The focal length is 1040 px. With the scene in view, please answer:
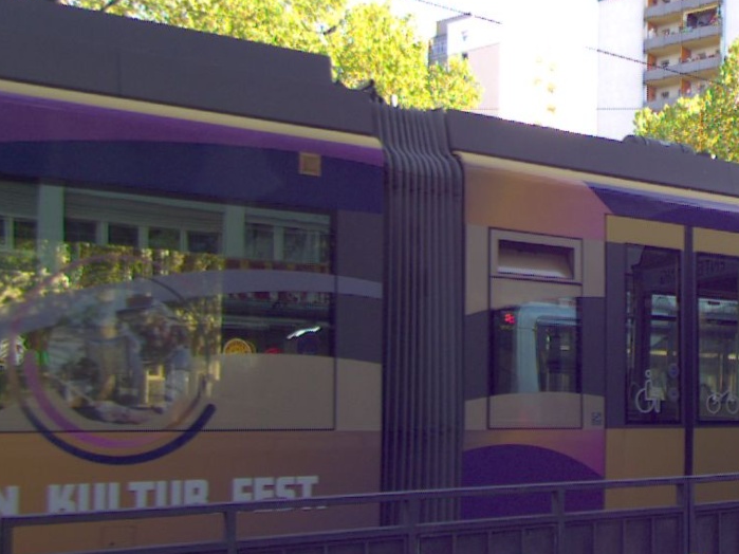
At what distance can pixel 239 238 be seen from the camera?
20.0ft

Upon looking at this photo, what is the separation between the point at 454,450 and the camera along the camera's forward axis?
6618 mm

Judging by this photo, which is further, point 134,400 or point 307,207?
point 307,207

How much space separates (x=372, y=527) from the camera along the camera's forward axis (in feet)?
21.2

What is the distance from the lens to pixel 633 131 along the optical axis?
8102mm

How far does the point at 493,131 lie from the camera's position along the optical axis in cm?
719

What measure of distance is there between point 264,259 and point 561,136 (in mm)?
2393

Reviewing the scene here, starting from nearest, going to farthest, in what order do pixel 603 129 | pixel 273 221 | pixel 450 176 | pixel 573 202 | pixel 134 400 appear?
pixel 134 400 < pixel 273 221 < pixel 450 176 < pixel 573 202 < pixel 603 129

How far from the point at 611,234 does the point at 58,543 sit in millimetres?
3907

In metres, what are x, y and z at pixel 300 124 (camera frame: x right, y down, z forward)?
(-0.38, -0.88, 6.69)

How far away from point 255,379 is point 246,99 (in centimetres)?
158

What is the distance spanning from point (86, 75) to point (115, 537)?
2.38 m

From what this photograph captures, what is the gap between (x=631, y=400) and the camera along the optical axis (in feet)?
23.6

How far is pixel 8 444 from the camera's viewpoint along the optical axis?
5714 millimetres

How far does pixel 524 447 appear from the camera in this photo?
6.81 m

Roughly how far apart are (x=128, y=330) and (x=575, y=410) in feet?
9.44

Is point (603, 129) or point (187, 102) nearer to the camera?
point (187, 102)

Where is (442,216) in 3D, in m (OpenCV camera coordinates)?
(0.48, -0.38, 6.79)

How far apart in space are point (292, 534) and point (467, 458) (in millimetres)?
1177

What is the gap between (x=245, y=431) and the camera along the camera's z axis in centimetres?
613

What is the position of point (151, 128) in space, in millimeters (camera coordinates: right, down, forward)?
(-1121, -752, 6100)

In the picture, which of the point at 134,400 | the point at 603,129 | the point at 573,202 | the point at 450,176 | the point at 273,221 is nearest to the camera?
the point at 134,400
